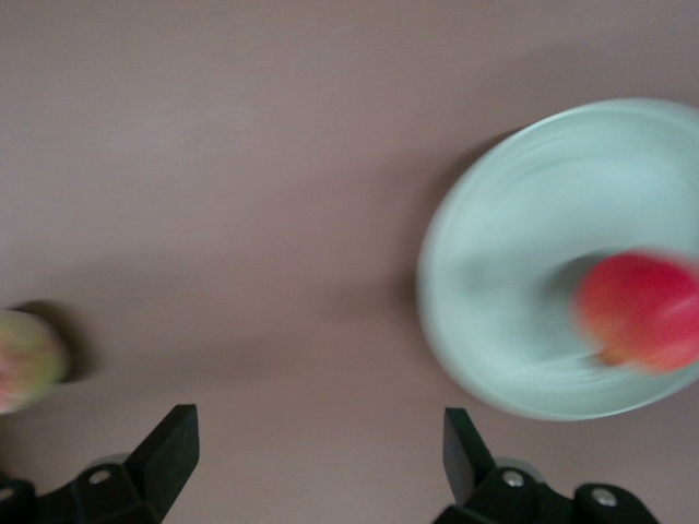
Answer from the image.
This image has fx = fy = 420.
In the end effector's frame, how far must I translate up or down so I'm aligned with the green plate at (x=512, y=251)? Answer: 0.052 m up
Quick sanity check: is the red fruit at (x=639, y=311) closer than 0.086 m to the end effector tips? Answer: no
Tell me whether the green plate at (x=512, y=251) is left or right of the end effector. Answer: right
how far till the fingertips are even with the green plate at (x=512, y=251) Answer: around 0.143 m
